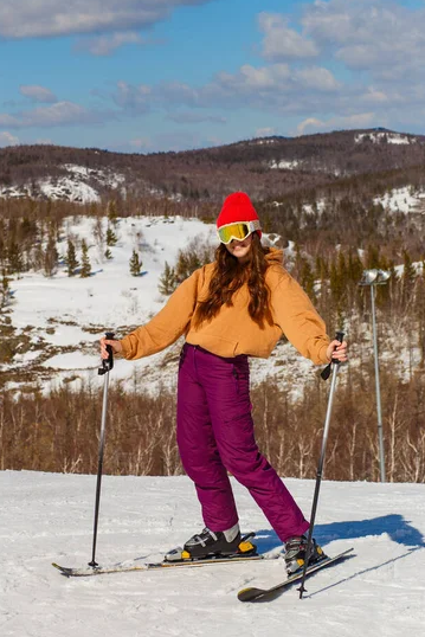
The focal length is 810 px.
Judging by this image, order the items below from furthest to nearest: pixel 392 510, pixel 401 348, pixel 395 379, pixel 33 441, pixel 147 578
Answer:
1. pixel 401 348
2. pixel 395 379
3. pixel 33 441
4. pixel 392 510
5. pixel 147 578

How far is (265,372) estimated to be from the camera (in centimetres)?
6899

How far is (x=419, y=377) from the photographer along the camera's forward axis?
2244 inches

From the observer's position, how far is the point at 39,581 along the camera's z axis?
13.4 ft

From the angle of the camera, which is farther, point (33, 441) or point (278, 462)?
point (33, 441)

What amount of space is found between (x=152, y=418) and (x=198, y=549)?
46.5 metres

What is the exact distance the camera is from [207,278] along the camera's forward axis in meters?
4.50

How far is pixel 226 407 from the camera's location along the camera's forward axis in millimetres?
4299

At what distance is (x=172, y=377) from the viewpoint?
231 feet

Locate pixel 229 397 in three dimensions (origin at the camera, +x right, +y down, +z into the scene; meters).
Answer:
(0.09, 0.42, 4.30)

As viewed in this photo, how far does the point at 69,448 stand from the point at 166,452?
9.18 m

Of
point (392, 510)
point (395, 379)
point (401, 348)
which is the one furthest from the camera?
point (401, 348)

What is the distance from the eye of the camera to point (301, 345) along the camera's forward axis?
411 centimetres

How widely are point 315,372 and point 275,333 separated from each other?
2500 inches

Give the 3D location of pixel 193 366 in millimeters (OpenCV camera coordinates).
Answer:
(-103, 261, 4425)

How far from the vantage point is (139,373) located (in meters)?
72.3

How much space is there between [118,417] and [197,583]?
4458 cm

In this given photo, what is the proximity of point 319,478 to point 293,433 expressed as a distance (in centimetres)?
4366

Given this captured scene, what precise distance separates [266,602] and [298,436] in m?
42.5

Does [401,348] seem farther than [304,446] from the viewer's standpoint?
Yes

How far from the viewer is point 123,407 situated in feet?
173

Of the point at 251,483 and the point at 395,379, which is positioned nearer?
the point at 251,483

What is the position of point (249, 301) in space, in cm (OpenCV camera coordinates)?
(19, -9, 431)
